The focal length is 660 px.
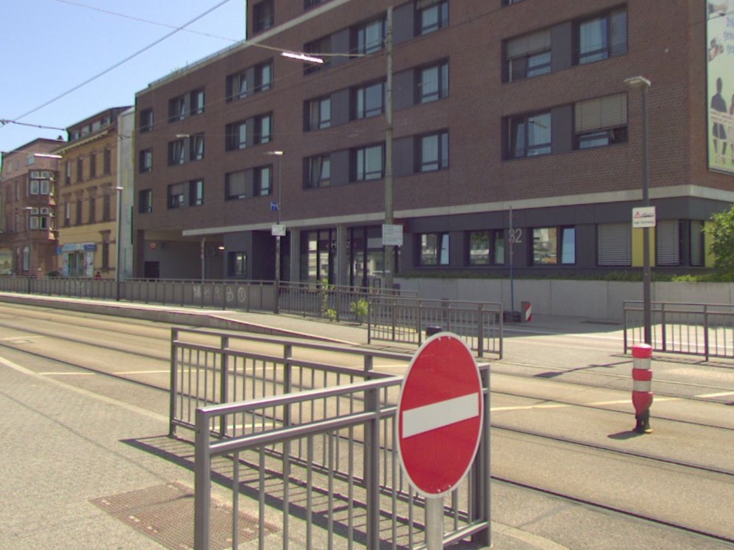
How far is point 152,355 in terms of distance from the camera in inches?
486

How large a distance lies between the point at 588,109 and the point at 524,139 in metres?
2.71

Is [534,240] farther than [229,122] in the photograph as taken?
No

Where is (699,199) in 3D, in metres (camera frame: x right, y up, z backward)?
(10.27, 2.29, -20.67)

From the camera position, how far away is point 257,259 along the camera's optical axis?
125ft

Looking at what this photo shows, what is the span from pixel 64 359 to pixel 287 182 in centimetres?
2401

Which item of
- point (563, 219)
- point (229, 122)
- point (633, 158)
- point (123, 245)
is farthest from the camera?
point (123, 245)

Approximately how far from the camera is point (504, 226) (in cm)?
2523

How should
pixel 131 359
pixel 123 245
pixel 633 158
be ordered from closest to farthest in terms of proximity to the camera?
pixel 131 359, pixel 633 158, pixel 123 245

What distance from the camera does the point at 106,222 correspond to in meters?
53.9

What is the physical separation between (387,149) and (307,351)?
62.4ft

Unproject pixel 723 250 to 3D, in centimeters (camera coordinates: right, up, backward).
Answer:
(1038, 72, -1957)

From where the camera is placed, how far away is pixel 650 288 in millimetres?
20011

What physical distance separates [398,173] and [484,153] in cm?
466

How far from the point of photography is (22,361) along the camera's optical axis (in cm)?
1153

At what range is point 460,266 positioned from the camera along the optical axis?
26.8 metres

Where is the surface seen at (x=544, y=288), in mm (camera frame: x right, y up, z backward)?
(5987, -446, -22626)

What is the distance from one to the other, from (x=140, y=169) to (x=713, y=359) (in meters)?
44.3

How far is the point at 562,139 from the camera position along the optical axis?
2339 cm

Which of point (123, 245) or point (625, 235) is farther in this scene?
point (123, 245)

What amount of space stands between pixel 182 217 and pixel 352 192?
17.0 meters

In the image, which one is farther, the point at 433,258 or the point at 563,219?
the point at 433,258

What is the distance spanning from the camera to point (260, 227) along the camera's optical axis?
121ft
